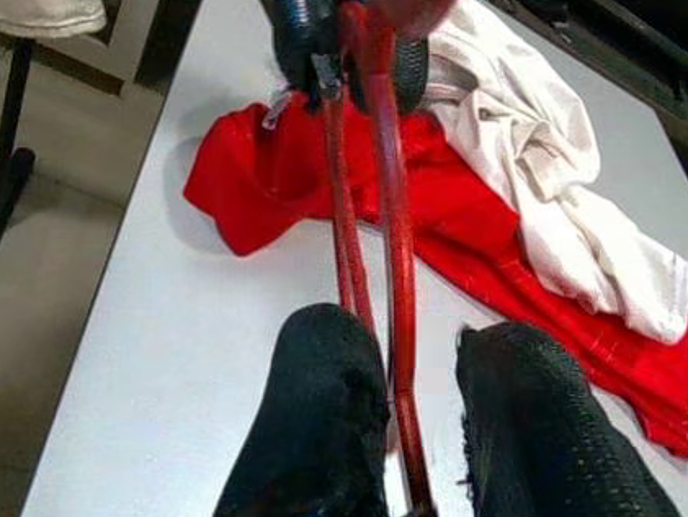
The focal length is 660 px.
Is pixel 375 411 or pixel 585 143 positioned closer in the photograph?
pixel 375 411

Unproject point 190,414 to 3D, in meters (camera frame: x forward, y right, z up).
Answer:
(0.308, -0.071, -0.073)

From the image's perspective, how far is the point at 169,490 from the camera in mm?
281

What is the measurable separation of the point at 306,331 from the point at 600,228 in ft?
1.591

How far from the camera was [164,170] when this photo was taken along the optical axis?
0.399 m

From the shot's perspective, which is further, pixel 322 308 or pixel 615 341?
pixel 615 341

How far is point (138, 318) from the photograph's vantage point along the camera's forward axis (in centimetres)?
32.7

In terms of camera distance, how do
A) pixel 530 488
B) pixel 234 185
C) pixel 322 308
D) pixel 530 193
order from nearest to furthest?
pixel 530 488, pixel 322 308, pixel 234 185, pixel 530 193

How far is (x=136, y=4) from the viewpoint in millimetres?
1185

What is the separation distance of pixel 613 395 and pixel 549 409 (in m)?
0.470

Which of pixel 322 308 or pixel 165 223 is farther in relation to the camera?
pixel 165 223

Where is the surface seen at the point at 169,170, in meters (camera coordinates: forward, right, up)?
(0.401, -0.104, 0.052)

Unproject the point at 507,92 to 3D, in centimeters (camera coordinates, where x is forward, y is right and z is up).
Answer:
(52.6, 13.1, 13.3)

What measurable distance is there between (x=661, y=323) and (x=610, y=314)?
0.040 m

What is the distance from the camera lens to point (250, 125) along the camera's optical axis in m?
0.401

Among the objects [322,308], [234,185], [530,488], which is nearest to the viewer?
[530,488]

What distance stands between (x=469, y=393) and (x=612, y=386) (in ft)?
1.478

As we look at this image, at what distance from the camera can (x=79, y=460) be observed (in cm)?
27.1

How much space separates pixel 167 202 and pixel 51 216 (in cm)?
82.2

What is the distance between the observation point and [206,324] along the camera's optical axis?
344mm

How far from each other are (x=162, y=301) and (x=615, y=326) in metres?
0.360

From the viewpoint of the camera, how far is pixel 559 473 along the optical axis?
62mm

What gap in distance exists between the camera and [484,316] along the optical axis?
0.469 meters
